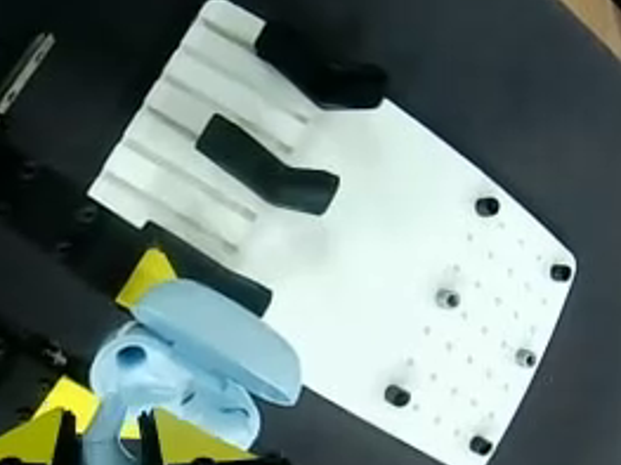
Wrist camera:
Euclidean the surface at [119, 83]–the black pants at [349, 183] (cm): Not visible.
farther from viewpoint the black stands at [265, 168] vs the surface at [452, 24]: surface at [452, 24]
